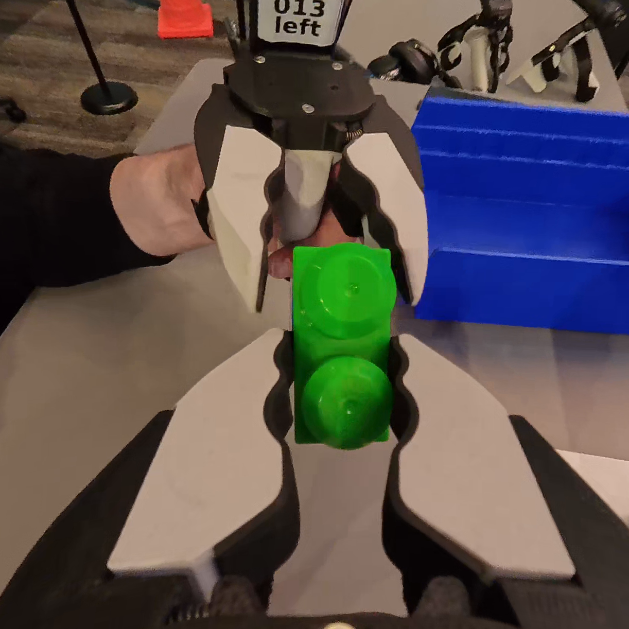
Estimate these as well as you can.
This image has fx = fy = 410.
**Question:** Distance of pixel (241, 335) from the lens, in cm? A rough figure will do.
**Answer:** I'd estimate 38 cm.

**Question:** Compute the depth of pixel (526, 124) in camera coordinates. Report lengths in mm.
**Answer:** The camera is 438 mm from pixel (526, 124).

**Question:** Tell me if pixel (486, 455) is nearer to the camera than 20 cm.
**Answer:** yes

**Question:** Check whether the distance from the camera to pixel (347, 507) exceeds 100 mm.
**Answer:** yes

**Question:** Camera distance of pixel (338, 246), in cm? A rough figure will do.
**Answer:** Somewhere near 12 cm.

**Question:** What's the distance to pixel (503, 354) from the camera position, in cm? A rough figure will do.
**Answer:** It's 37 cm away.

